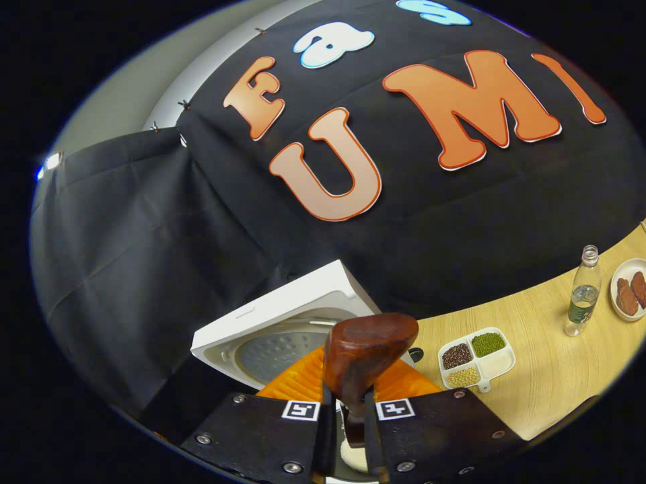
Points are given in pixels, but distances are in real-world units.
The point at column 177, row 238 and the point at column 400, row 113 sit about 86 cm from each other.
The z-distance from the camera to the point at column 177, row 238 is 70 cm.
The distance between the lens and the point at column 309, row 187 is 63 cm.
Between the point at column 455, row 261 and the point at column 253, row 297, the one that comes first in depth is the point at column 455, row 261.
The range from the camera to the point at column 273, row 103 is 52 cm.
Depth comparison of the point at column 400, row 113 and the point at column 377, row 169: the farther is the point at column 377, row 169.
